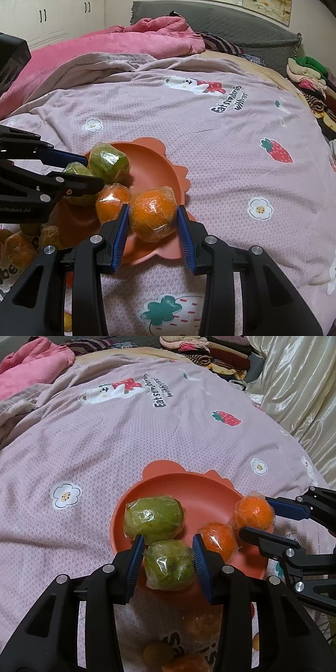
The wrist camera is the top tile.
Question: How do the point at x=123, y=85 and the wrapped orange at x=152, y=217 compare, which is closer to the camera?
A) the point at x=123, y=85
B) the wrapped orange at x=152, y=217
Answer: B

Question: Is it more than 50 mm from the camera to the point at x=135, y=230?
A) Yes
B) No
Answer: A

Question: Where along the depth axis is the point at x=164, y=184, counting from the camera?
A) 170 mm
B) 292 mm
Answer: A

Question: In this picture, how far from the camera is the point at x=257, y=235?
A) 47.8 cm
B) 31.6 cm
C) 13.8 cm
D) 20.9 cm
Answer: C

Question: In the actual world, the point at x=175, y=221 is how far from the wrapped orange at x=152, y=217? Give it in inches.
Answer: 0.7 in.

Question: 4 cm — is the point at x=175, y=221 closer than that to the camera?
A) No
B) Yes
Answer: A

